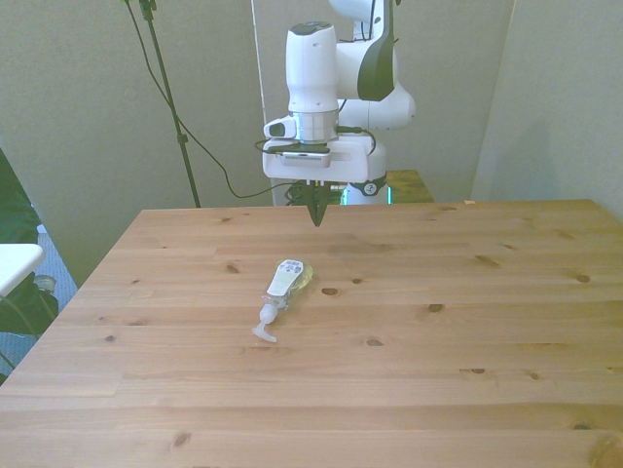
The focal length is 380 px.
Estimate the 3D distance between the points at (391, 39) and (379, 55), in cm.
6.0
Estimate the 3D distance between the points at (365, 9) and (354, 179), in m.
0.345
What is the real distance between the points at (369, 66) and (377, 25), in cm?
10.7
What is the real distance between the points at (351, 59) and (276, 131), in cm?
17.2
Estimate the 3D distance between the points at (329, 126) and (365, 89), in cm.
9.5
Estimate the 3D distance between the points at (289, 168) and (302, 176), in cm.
2.8
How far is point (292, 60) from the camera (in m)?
0.595
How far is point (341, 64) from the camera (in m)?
0.650
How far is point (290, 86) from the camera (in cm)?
61.7
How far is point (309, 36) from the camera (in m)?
0.574
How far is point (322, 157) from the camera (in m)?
0.676
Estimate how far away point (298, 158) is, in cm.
68.8
